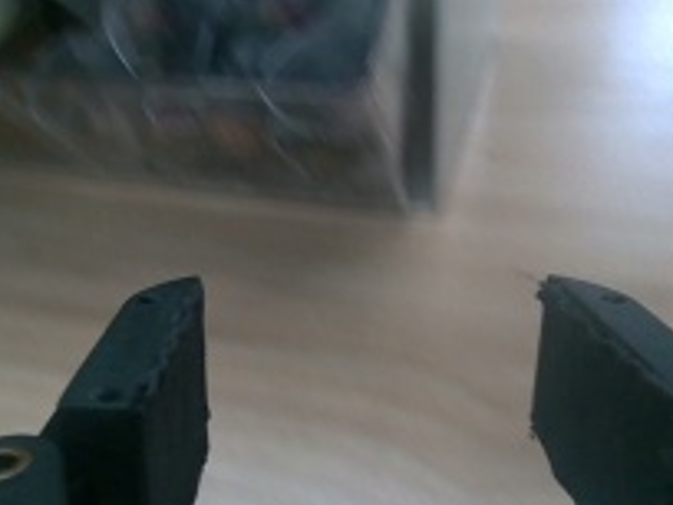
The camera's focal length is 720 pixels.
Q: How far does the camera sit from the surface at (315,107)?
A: Roughly 8 inches.
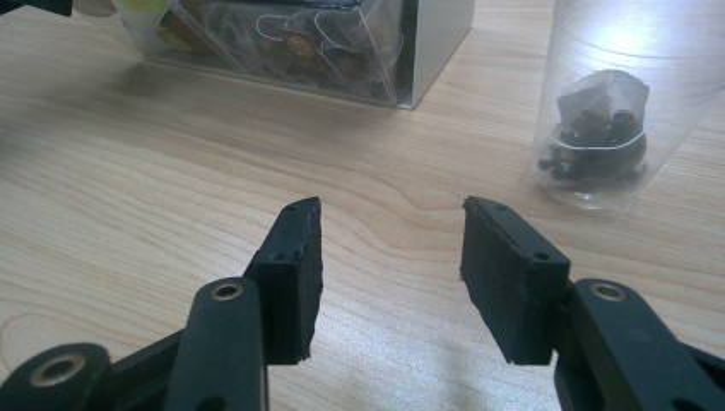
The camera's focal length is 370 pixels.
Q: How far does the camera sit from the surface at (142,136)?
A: Roughly 10 inches.
